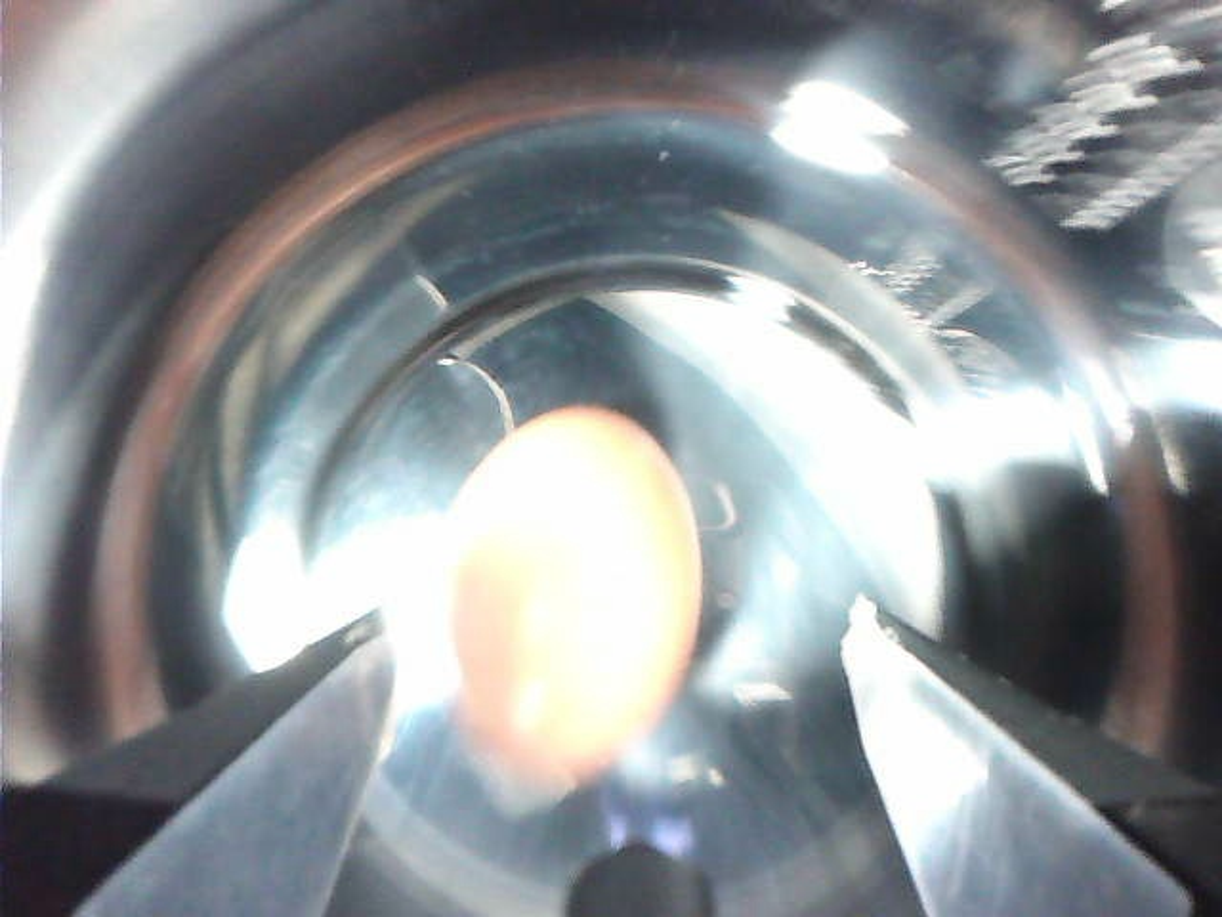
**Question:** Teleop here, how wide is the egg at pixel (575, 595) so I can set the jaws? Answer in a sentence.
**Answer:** The physical width of the egg at pixel (575, 595) comes out to 36 mm.

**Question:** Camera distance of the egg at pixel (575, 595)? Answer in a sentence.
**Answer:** The camera sees the egg at pixel (575, 595) at a depth of 121 mm.

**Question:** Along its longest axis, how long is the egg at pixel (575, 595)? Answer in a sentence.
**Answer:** The physical length of the egg at pixel (575, 595) comes to roughly 54 mm.

